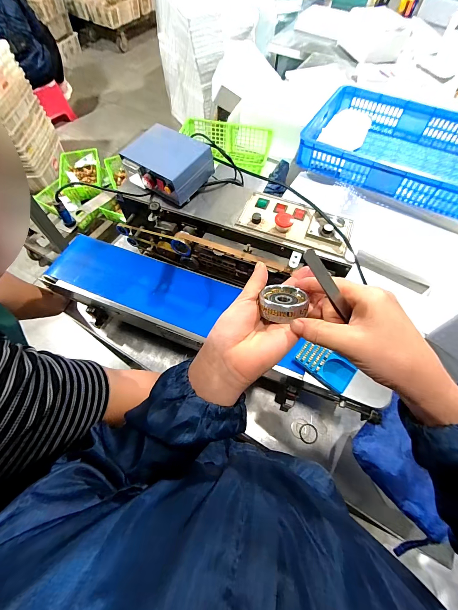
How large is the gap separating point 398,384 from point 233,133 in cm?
107.4

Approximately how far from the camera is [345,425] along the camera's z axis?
2.050 feet

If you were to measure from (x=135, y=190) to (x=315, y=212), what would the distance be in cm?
39.6

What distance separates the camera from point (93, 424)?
1.035ft

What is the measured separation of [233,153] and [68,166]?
1.002 metres

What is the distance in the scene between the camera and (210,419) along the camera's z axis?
23.0 cm

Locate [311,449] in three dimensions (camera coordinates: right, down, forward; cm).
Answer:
(18.4, 32.2, 60.7)

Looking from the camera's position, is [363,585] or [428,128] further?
[428,128]

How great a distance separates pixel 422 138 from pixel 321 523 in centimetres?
129.3

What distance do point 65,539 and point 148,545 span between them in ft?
0.168

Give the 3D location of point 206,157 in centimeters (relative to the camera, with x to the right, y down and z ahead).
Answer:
(-4.6, -30.2, 55.9)

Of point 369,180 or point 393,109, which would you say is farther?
point 393,109

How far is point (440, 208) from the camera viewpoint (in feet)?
2.692

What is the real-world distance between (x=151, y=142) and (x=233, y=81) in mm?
1243

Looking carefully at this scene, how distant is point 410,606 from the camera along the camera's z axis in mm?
176

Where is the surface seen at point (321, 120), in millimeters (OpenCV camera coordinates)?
(323, -646, 956)

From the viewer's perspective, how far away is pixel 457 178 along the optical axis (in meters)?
0.899

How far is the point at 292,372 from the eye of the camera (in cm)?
52.2

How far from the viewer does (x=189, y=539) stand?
0.178 metres

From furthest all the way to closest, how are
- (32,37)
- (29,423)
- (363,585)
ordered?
(32,37), (29,423), (363,585)

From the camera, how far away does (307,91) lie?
1.358 meters

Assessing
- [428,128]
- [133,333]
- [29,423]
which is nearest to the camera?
[29,423]

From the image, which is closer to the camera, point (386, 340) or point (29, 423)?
point (386, 340)
